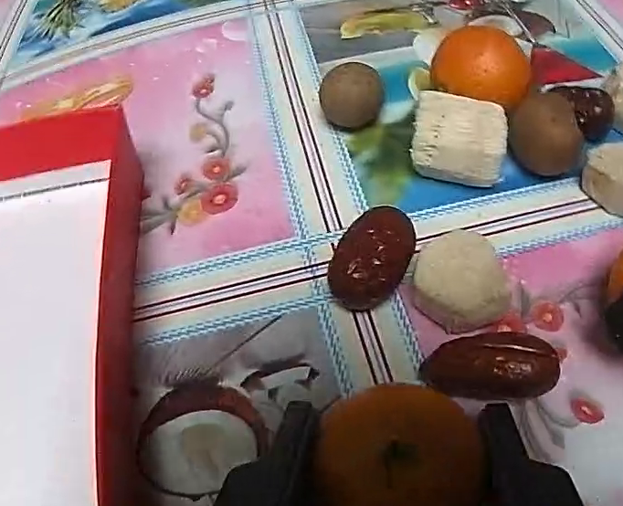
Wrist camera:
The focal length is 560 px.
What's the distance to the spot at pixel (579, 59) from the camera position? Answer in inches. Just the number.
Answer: 8.0
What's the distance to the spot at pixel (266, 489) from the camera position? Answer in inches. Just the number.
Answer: 3.6
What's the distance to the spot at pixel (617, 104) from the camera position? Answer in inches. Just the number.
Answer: 6.8
